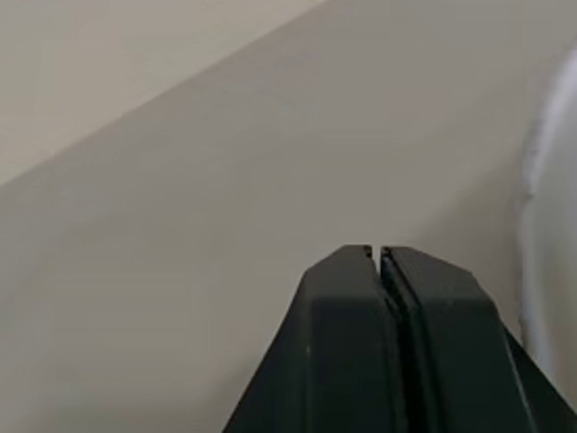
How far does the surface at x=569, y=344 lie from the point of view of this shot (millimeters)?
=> Around 91 millimeters.
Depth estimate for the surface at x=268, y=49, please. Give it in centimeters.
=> Close to 25.1 centimeters.
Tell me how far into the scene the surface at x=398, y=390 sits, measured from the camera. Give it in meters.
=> That's 0.066 meters.
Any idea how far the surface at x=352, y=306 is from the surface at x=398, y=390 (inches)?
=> They're about 0.4 inches apart.
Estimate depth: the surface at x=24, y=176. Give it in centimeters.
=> The camera is 20.3 centimeters from the surface at x=24, y=176.
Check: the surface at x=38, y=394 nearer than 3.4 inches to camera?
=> No.
